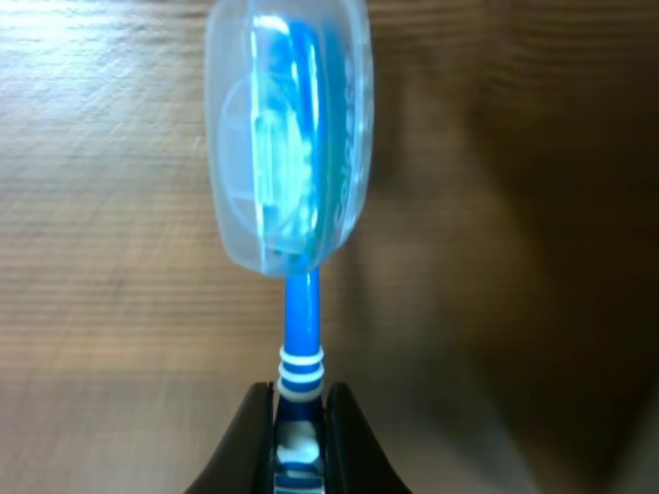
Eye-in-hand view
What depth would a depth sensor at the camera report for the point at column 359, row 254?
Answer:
3.8in.
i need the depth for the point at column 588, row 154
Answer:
3.6in.
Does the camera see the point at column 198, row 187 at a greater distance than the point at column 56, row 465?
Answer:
No.
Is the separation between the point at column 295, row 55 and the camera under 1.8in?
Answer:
No.
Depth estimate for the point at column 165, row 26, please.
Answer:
2.9in.
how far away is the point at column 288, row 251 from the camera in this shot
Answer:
2.7in.
